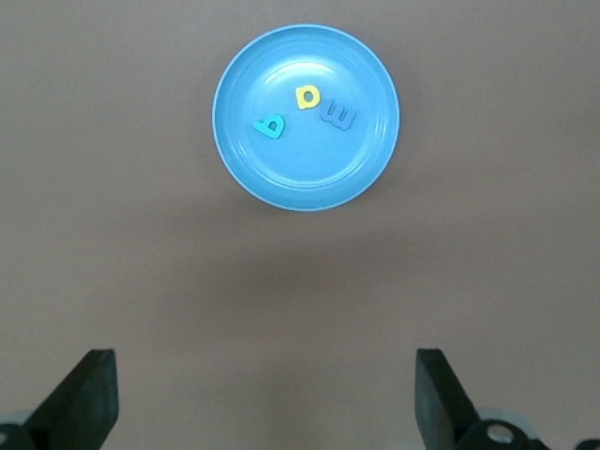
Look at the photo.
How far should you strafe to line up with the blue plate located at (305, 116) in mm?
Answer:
Right by 16 millimetres.
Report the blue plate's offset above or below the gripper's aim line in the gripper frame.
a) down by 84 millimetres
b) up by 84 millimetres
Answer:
b
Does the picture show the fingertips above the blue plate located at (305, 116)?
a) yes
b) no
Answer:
b
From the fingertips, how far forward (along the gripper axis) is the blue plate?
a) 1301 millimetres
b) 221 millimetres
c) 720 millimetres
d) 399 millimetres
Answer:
d
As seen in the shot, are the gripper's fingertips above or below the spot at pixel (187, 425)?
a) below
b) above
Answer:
b
